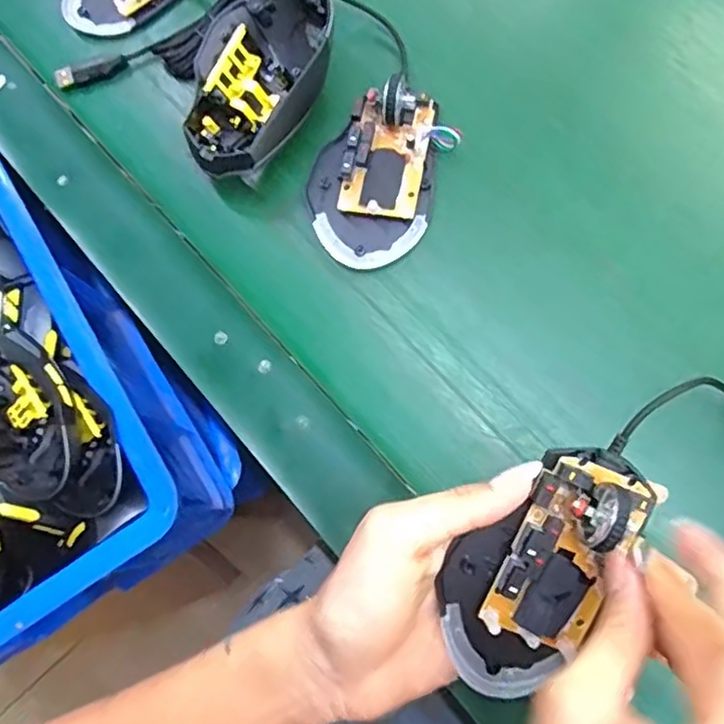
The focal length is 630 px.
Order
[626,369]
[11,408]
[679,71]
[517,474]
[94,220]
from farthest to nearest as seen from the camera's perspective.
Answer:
[11,408]
[94,220]
[679,71]
[626,369]
[517,474]

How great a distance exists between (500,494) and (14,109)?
397mm

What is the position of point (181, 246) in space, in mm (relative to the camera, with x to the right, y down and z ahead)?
(-110, -70, 385)

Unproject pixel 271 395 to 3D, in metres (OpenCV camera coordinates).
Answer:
(-0.050, 0.019, 0.347)

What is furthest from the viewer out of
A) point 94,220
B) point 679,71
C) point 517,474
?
point 94,220

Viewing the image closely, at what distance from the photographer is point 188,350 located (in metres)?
0.359

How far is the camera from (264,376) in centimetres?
35.0

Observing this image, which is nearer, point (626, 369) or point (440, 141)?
point (626, 369)

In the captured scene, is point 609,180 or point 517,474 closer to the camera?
point 517,474

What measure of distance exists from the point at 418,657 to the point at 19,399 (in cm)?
31.9

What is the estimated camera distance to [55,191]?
0.401 metres

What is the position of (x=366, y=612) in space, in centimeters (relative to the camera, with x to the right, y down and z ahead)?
(0.2, 9.5, 24.0)

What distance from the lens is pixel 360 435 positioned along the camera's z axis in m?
0.338

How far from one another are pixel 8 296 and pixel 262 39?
257mm

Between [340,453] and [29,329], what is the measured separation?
276 millimetres

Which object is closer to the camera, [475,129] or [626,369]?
[626,369]

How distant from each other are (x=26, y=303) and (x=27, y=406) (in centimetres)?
8.2

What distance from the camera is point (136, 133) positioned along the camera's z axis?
40.5 centimetres

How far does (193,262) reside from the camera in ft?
1.248

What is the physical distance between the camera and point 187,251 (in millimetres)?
383

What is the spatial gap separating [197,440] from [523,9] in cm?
40.3

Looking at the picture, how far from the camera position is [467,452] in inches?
12.81

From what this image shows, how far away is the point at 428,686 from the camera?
27.4 cm
